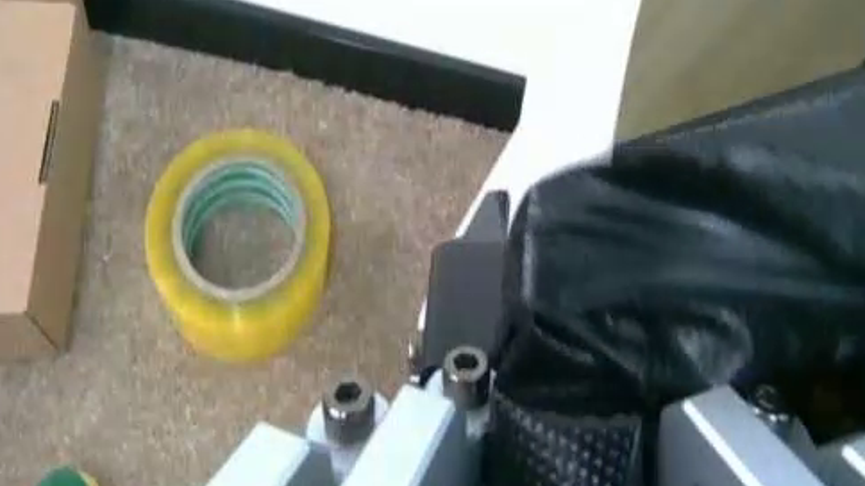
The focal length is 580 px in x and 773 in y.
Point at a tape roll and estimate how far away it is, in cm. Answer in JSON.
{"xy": [238, 167], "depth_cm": 42.5}
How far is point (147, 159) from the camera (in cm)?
44.8
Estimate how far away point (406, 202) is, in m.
0.484
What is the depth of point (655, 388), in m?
0.091
